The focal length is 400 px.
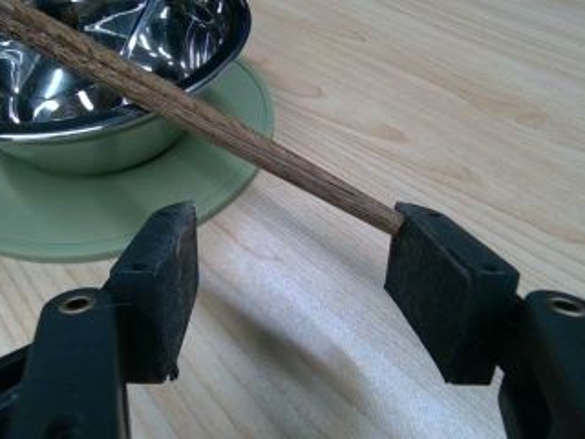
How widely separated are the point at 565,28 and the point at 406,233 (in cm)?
25.4

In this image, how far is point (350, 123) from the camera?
0.196 metres

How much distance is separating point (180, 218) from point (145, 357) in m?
0.031

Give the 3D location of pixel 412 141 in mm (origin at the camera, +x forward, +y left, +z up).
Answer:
(190, -55, 36)

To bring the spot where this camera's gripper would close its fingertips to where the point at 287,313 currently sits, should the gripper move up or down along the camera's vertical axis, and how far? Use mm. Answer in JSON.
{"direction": "down", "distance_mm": 23}

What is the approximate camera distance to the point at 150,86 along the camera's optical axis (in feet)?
0.245

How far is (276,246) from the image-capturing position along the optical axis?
14.9 cm

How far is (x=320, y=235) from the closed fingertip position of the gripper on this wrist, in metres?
0.042

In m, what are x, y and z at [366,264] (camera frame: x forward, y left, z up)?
(0.147, -0.027, -0.016)

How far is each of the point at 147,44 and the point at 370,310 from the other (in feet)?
0.496

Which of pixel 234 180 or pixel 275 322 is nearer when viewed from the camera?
pixel 275 322

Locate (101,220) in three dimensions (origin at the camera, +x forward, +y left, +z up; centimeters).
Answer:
(14.6, 7.3, 0.0)

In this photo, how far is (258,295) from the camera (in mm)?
136

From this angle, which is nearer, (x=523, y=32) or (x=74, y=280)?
(x=74, y=280)

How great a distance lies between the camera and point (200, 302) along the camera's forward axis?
0.133 m

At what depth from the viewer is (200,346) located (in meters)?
0.124

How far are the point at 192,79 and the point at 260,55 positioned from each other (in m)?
0.117

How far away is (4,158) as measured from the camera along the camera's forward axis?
0.532 ft

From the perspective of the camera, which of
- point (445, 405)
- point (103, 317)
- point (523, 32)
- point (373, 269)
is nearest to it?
point (103, 317)

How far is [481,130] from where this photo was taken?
198 millimetres

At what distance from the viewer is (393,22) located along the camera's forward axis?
26.0 cm

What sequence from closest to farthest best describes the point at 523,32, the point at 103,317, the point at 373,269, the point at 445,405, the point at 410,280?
the point at 103,317 < the point at 410,280 < the point at 445,405 < the point at 373,269 < the point at 523,32

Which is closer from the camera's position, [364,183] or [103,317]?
[103,317]

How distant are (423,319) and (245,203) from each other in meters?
0.090

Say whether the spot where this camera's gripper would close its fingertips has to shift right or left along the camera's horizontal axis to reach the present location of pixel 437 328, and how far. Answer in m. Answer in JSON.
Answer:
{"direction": "right", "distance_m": 0.030}

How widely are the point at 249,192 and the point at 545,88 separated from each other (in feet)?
0.570

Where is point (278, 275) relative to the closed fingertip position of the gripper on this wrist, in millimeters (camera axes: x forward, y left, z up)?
(29, 5, -11)
